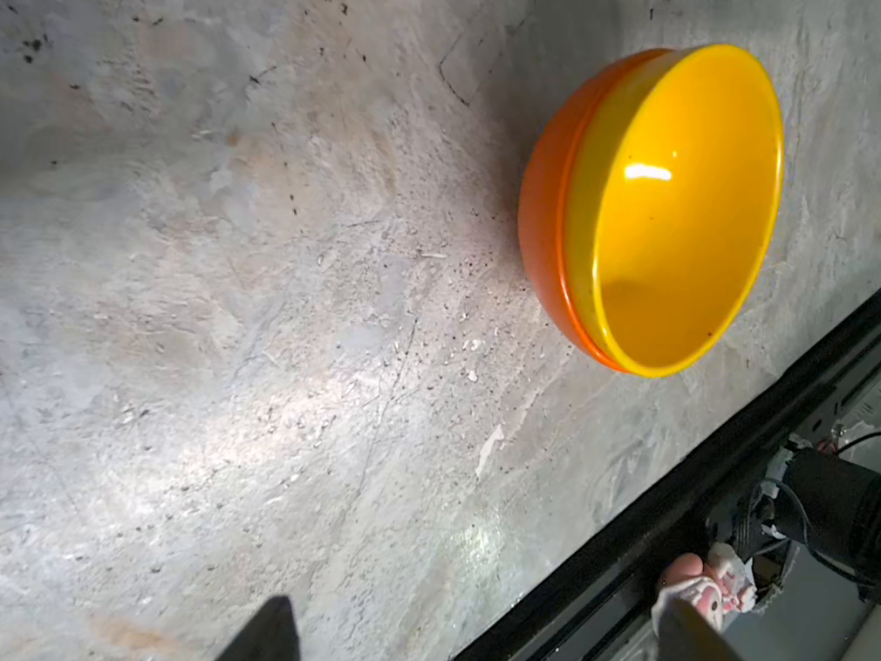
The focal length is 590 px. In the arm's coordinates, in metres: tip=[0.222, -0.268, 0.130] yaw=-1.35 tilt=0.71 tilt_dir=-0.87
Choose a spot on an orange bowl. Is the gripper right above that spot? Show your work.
Orange bowl: at (543, 204)
Where the gripper would land: (239, 404)
Offset right in the image ≈ 0.090 m
Offset up in the image ≈ 0.060 m
Image right, in the arm's axes = (cos(yaw), sin(yaw)) = (cos(-1.35), sin(-1.35)) = (0.219, -0.976)
Image up, in the arm's axes = (-sin(yaw), cos(yaw)) = (0.976, 0.219)
Move = offset right × image right + offset up × image up = 0.090 × (0.219, -0.976) + 0.060 × (0.976, 0.219) = (0.078, -0.075) m
Goal = tip + move = (0.222, -0.268) + (0.078, -0.075) = (0.300, -0.343) m
Distance to move = √(0.078² + (-0.075)²) = 0.108 m
Lined up (within 0.02 m)? 0.108 ≥ 0.02, so no
